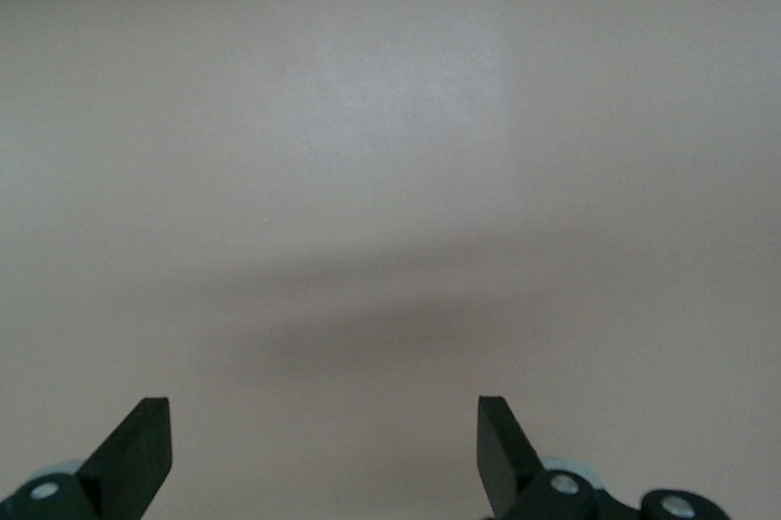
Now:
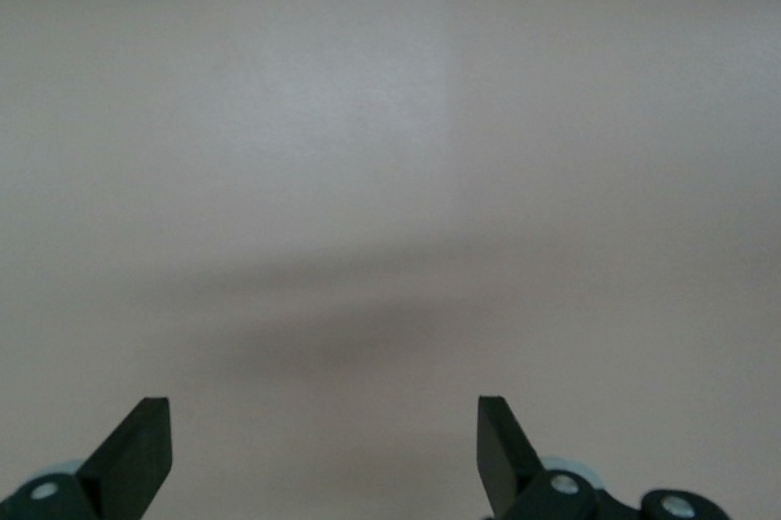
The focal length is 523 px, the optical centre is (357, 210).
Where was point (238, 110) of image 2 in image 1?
[296, 111]
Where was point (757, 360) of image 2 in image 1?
out of view
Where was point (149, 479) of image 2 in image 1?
on the gripper
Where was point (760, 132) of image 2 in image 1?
out of view
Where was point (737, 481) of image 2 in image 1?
out of view
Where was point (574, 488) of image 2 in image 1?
on the gripper
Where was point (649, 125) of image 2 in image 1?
[722, 110]
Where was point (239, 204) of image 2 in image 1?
[299, 204]
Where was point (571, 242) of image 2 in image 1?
[639, 235]
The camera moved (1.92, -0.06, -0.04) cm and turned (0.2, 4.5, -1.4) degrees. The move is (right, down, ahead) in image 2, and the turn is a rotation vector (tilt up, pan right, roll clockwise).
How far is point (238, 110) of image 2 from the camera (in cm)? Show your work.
Match in image 1: (296, 111)
Lens distortion: small
Corrected for the turn = (296, 111) rotated by (-0.2, -4.5, 1.4) degrees = (256, 110)
Disparity in x = 256 - 238 = 18 px
Pixels from centre = 256 - 357 = -101 px
Depth = (focal length · move right - pixels from centre · move ahead) / disparity = (523 · 1.92 - (-101) · (-0.04)) / 18 = (1004.16 - 4.04) / 18 = 1000.12 / 18 = 55.6 cm
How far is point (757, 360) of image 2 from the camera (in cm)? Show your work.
Match in image 1: out of view, so can't triangulate
Depth ≈ 60.2 cm
